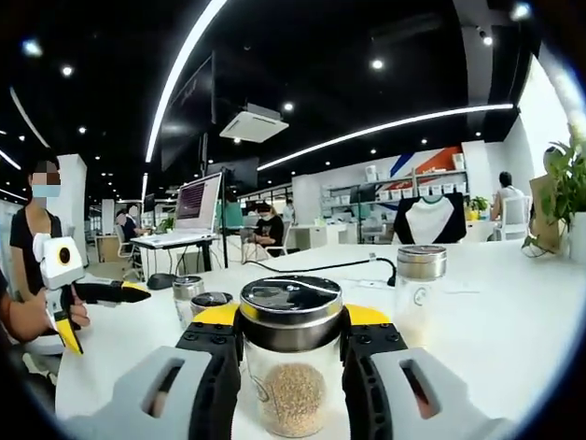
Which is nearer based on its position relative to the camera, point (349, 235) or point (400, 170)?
point (349, 235)

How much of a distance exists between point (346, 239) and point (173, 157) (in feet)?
11.555

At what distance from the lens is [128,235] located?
2.605 metres

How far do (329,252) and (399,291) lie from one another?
726mm

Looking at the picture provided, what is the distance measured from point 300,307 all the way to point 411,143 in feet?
17.933

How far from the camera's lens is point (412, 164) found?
13.800 feet

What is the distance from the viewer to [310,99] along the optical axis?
9.583 ft

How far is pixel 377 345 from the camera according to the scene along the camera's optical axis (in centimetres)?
6.2

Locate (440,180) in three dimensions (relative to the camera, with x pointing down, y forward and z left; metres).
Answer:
(-0.905, 3.590, -3.450)

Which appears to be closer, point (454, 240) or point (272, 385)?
point (272, 385)

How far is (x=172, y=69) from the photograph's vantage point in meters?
1.290

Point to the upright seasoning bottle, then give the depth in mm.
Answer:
(292, 368), 79 mm

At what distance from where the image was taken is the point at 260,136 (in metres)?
3.380

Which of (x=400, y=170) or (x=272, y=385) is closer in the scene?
(x=272, y=385)

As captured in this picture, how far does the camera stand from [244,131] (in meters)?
3.083

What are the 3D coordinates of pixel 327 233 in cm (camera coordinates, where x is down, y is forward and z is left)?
(22.6, 337.4, -58.8)

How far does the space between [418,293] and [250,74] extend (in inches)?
120.13

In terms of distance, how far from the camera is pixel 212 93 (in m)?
0.534
